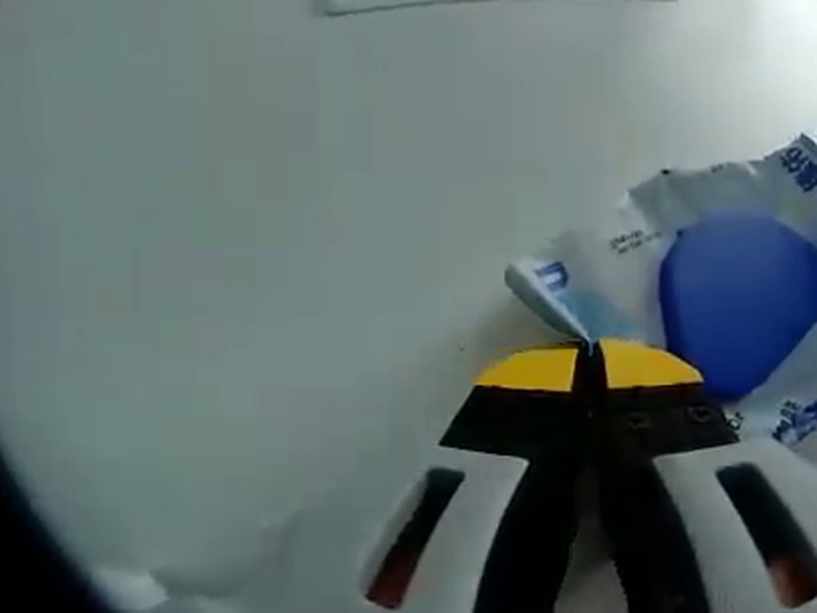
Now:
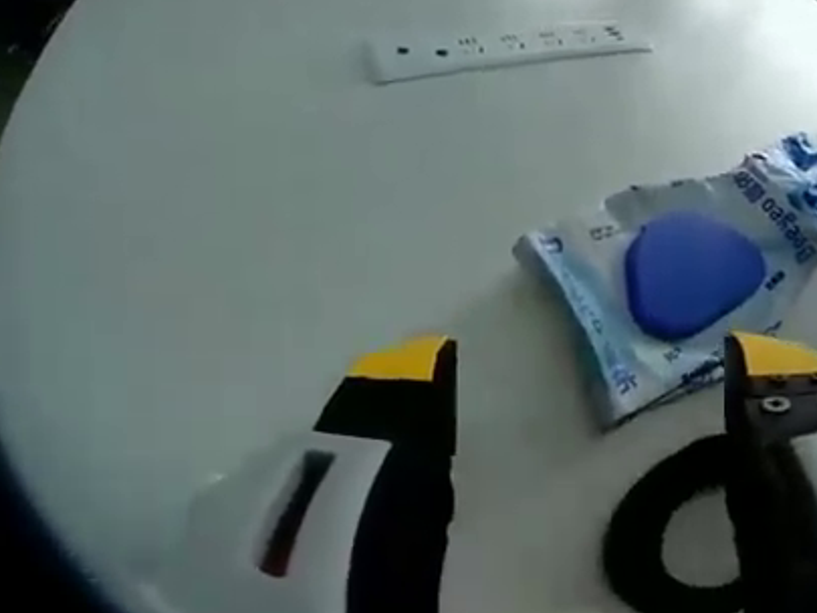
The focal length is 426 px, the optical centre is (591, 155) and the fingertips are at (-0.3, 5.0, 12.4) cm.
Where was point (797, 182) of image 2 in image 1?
out of view
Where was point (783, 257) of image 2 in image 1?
out of view
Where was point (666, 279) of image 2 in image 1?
[713, 303]
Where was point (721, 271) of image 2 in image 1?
[779, 286]
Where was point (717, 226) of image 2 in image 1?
[770, 228]
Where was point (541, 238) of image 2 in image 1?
[537, 269]
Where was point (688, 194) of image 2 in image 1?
[731, 182]
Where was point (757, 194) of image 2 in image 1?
[813, 179]
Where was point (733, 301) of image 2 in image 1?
[799, 329]
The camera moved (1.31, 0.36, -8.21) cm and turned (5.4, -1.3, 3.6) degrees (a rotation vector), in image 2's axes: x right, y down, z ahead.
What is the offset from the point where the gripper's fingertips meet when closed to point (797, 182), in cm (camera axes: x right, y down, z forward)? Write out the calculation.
Same point in image 1: out of view, so can't triangulate
Depth by eye ≈ 31.7 cm
Right of the camera ≈ 16.8 cm
Down from the camera ≈ 2.2 cm
From the fingertips = (right, down, depth) − fingertips = (16.8, 2.2, 31.7) − (-0.3, 5.0, 12.4) = (17.1, -2.8, 19.3) cm
If I closed now, would that point be between the fingertips? no
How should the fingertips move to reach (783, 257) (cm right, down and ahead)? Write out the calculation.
Same point in image 1: out of view, so can't triangulate
Depth by eye ≈ 28.4 cm
Right of the camera ≈ 14.1 cm
Down from the camera ≈ 7.4 cm
From the fingertips = (right, down, depth) − fingertips = (14.1, 7.4, 28.4) − (-0.3, 5.0, 12.4) = (14.4, 2.4, 16.0) cm
If I closed now, would that point be between the fingertips? no
